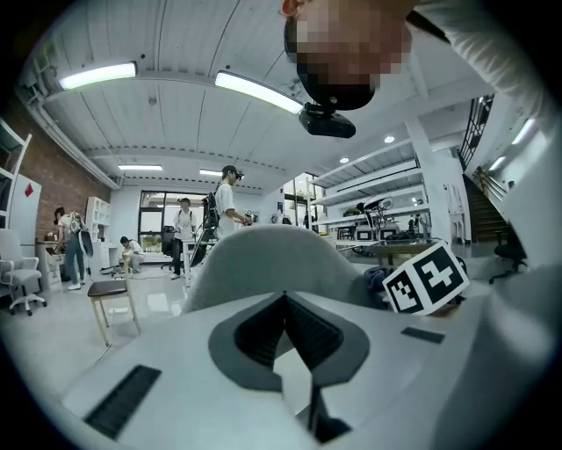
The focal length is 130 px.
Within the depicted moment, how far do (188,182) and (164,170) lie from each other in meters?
0.980

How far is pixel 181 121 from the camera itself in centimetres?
170.1

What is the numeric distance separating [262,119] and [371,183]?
2137mm

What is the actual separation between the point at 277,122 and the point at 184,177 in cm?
361.8

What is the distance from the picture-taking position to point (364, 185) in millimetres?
1663

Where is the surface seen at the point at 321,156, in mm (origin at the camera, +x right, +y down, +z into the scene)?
(1088, -1841, 3222)

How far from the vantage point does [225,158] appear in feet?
10.094

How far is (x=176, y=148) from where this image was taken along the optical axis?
93.72 inches

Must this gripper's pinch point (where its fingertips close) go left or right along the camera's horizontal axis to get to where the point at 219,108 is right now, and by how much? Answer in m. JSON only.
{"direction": "left", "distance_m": 1.033}

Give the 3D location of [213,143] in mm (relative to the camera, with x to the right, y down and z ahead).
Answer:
(-1507, -1823, 2511)

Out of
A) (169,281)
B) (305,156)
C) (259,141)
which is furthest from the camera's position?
(305,156)

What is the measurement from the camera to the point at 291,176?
163.42 inches

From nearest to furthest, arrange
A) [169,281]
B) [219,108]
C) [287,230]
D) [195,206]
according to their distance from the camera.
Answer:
1. [287,230]
2. [219,108]
3. [169,281]
4. [195,206]

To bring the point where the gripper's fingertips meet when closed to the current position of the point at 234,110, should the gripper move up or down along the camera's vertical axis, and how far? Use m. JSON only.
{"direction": "up", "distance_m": 1.982}

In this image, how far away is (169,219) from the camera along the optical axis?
12.532ft

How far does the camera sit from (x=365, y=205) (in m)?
1.722

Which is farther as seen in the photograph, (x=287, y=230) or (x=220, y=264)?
(x=287, y=230)

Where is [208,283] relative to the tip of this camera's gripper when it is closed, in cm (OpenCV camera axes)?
(-11.2, 3.1, 5.7)

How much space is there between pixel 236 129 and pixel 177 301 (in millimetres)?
3084

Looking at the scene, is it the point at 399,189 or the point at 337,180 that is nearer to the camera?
the point at 399,189

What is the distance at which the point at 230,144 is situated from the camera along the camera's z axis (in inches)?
104.00

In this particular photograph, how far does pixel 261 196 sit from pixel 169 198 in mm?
3519

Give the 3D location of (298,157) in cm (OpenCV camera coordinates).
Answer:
(46.4, -183.0, 336.4)

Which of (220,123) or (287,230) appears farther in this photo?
(220,123)

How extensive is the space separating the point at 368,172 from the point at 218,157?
3403mm

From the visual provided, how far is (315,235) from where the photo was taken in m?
0.299

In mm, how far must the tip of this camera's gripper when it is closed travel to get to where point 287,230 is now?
180
